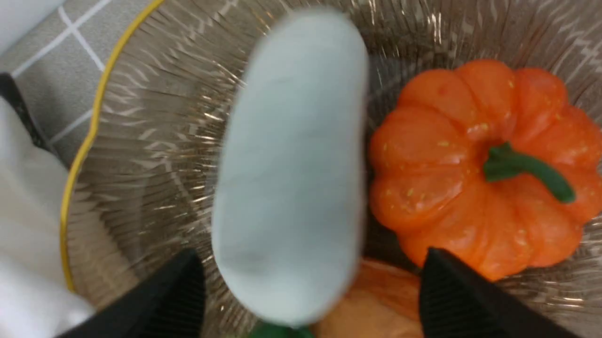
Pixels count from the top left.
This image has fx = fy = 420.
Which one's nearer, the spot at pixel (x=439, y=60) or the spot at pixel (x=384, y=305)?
the spot at pixel (x=384, y=305)
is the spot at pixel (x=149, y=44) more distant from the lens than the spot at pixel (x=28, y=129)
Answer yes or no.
no
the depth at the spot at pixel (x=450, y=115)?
17.2 cm
